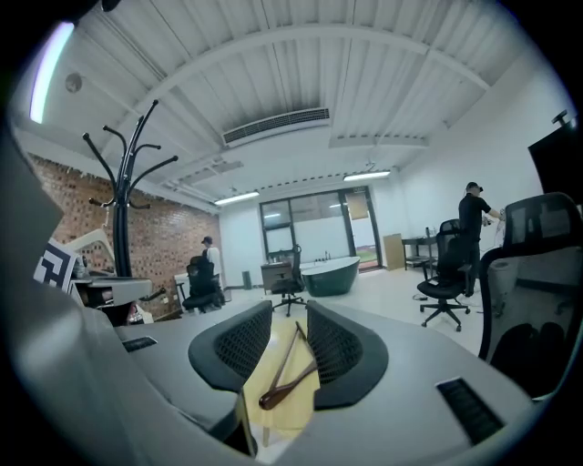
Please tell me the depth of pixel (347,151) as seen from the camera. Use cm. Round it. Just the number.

320

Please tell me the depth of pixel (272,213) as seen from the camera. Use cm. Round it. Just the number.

572

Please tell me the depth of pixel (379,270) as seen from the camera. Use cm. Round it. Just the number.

442

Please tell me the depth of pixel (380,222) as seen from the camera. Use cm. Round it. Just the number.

455

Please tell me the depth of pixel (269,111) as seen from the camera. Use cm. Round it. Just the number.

180

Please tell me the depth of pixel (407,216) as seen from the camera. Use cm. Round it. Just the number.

412

